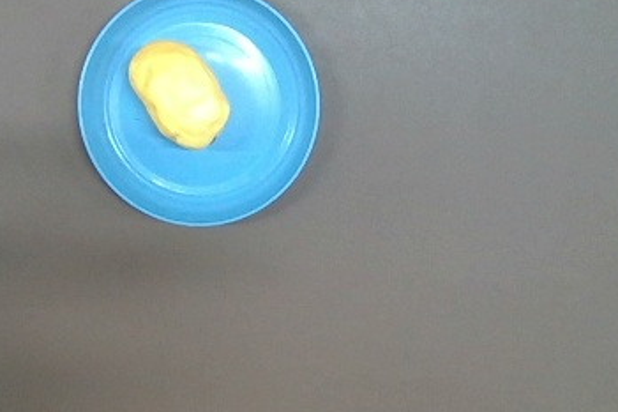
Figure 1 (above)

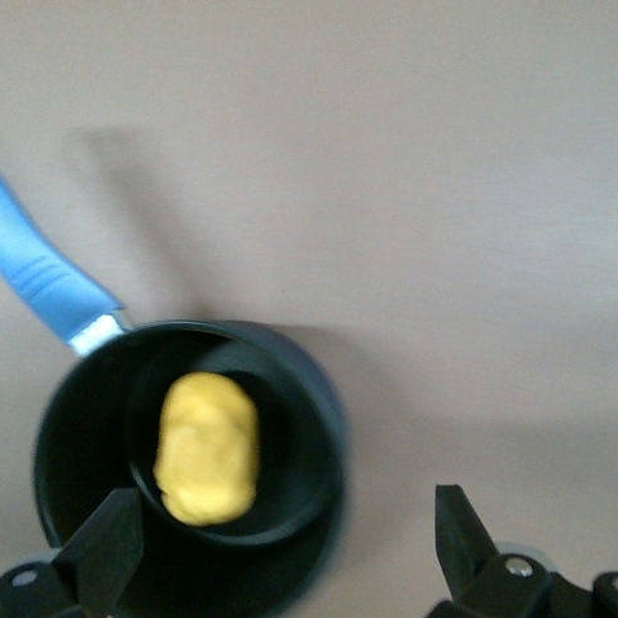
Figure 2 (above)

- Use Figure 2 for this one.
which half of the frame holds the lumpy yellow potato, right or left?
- Left
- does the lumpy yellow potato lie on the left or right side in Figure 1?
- Left
